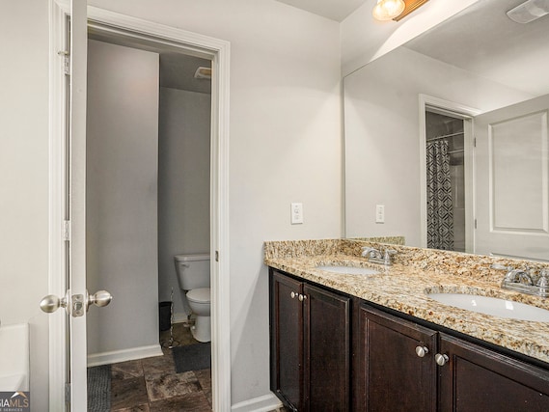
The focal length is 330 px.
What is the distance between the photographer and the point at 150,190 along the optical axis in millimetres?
2733

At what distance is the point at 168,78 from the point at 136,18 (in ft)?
5.93

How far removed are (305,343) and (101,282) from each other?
5.75 ft

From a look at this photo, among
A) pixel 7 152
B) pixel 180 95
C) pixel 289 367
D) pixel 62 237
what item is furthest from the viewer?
pixel 180 95

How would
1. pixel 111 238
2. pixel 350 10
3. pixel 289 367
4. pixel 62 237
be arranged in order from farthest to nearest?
pixel 111 238, pixel 350 10, pixel 289 367, pixel 62 237

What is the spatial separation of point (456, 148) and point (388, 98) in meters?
0.57

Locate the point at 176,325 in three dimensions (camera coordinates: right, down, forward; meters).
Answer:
(-1.03, 1.26, 3.48)

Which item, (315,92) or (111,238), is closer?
(315,92)

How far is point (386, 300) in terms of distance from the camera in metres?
1.14

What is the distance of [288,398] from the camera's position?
177cm

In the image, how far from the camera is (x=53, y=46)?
1015 mm

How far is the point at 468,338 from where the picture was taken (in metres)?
0.91

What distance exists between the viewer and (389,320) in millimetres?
1144

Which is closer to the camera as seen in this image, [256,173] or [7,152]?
[7,152]

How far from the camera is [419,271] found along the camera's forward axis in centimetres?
165

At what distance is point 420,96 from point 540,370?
1431mm

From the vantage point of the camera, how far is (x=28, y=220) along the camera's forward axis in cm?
86

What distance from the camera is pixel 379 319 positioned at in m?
1.19

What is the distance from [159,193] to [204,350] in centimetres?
167

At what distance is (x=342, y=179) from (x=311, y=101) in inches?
21.6

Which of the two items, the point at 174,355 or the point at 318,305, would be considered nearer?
the point at 318,305

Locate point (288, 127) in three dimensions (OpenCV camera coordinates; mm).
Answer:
(84, -483, 2042)

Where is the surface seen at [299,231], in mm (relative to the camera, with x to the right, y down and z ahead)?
(158, 157, 2069)
